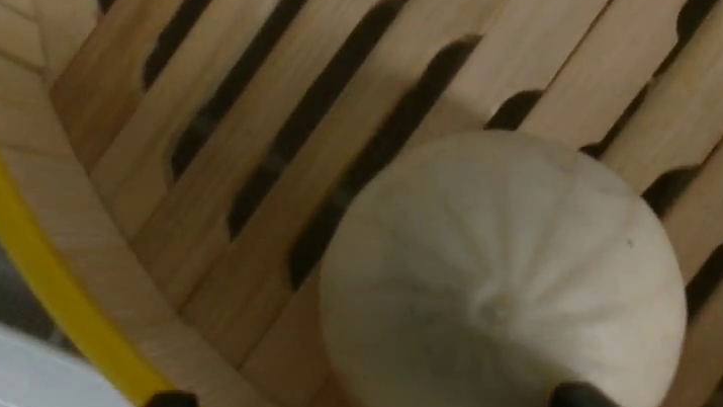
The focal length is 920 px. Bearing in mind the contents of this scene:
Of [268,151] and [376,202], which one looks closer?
[376,202]

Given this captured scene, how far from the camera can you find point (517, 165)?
0.415ft

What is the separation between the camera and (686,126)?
0.150 meters

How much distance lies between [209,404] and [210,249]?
0.033 meters

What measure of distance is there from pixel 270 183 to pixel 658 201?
64 millimetres

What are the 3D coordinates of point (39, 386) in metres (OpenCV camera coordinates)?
(-0.061, 0.035, 0.172)

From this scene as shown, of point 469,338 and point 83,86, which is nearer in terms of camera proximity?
point 469,338

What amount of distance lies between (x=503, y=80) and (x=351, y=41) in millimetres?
26

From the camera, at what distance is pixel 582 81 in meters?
0.152

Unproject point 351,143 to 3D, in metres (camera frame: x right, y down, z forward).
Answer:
(-0.002, -0.010, 0.153)

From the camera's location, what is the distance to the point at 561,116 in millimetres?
152

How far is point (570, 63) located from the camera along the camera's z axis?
0.499 ft

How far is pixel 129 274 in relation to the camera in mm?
145

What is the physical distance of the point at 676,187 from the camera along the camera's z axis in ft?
0.496

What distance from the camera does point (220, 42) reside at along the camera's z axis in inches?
6.14

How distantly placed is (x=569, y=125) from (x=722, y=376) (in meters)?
0.046

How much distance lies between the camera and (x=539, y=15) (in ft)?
0.501

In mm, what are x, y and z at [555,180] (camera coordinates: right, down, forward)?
(26, -3, 125)

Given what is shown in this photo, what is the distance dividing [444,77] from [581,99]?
0.074 ft

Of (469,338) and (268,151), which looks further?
(268,151)
